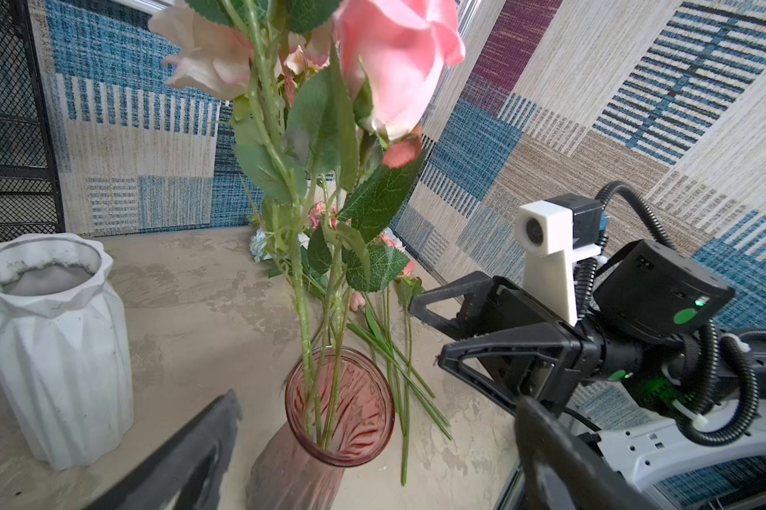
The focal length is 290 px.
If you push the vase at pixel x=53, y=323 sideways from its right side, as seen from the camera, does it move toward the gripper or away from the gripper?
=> away from the gripper
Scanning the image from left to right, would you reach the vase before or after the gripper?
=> before
